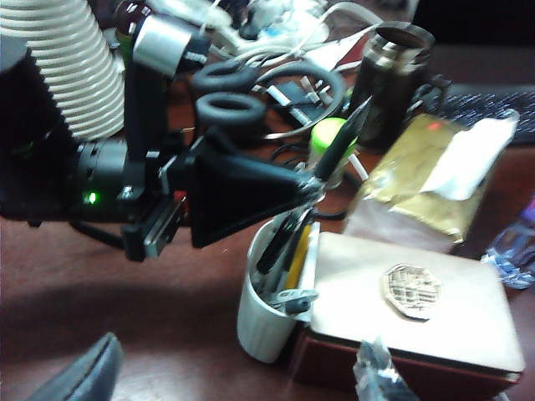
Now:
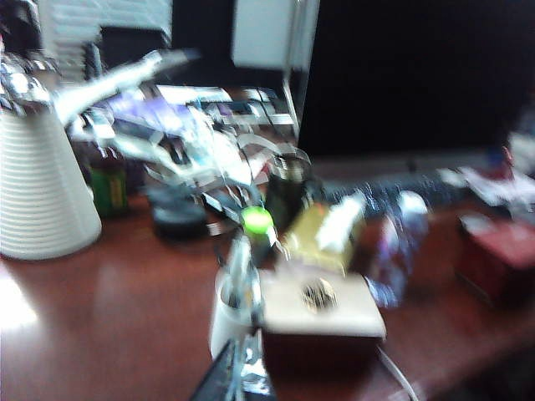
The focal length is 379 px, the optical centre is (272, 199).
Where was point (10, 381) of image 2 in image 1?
out of view
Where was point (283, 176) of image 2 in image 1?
[381, 62]
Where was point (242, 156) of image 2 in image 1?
[329, 28]
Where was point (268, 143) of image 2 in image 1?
[369, 14]
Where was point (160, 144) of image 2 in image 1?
[220, 4]
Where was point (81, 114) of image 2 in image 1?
out of view
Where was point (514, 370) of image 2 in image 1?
out of view
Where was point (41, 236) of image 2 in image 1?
hidden
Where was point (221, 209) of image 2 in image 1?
[287, 104]
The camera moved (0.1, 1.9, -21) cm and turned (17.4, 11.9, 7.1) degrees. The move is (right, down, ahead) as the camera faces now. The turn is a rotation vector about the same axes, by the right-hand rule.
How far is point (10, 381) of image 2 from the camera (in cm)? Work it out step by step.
Same point in image 1: out of view, so can't triangulate
Depth by eye ≈ 43.6 cm
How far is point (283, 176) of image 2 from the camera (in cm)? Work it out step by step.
Same point in image 1: (381, 62)
Lens distortion: small
With the camera's turn undone = (381, 62) rotated by (-17.4, -11.9, -7.1) degrees = (286, 179)
Shift in x = 286 - 283 = 3 px, too small to triangulate
Depth by eye ≈ 70.9 cm
